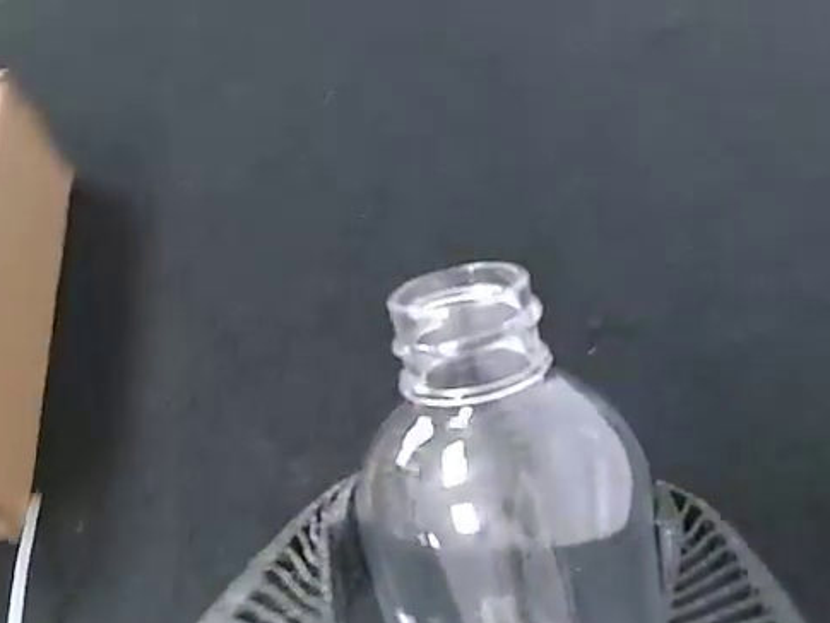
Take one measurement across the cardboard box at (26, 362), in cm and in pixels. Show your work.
Physical size ≈ 14.3 cm
Edge pixels: (26, 101), (26, 507)
Size in the image = 507 - 101 = 406 px
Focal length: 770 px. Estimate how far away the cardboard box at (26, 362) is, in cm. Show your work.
Distance = focal length × physical size / size in the image = 770 × 14.3 / 406 = 27.1 cm
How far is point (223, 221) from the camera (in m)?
0.299
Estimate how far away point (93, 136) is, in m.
0.321
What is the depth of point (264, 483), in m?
0.253
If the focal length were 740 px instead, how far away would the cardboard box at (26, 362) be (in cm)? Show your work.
Distance = focal length × physical size / size in the image = 740 × 14.3 / 406 = 26.1 cm
